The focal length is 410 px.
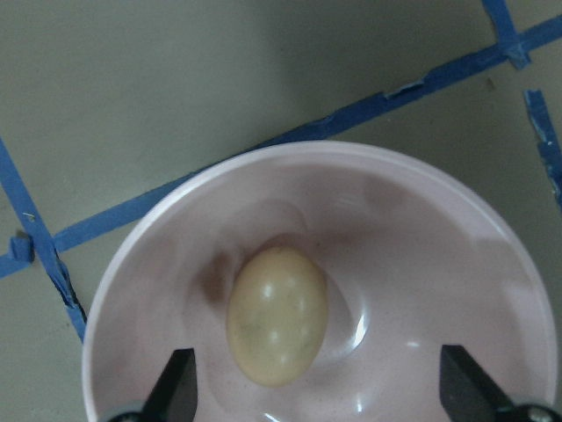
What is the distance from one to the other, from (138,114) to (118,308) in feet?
0.303

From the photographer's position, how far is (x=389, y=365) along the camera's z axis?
0.623 ft

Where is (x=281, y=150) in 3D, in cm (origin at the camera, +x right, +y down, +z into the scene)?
(-0.1, -2.2, 14.9)

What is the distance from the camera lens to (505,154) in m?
0.191

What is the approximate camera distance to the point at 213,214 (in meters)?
0.162

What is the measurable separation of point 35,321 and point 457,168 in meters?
0.216

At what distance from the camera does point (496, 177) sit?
19.2cm

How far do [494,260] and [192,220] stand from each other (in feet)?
0.393

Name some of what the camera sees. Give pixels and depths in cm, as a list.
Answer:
- pink bowl [421, 229]: 17.3 cm
- brown egg [277, 316]: 16.3 cm

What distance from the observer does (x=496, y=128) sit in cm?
19.0

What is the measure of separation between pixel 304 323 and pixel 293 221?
0.148ft

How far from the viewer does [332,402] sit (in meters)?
0.189

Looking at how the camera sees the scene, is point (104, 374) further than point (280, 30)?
No

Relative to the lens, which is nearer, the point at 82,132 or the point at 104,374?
the point at 104,374

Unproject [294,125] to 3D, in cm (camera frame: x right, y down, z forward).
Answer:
(0.4, -3.9, 18.9)

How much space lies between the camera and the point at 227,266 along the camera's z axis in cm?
18.4

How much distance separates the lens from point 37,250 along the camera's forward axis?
0.194m
